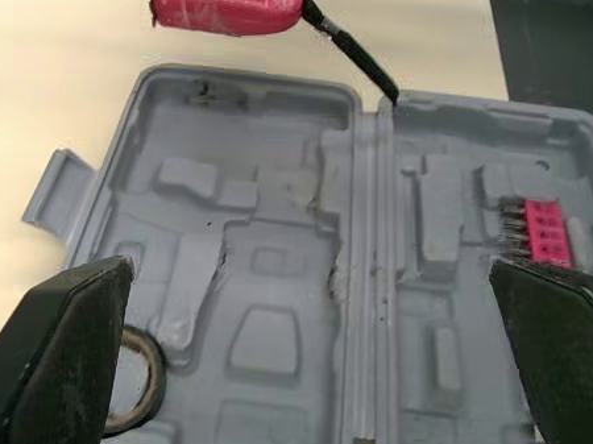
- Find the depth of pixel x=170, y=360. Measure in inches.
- Approximately 7.8 in
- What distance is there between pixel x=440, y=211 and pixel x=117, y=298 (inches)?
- Approximately 7.0 in
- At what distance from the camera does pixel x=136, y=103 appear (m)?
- Approximately 0.263 m
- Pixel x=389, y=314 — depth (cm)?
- Approximately 20.3 cm
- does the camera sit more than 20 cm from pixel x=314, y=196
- Yes
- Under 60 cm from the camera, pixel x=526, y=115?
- Yes
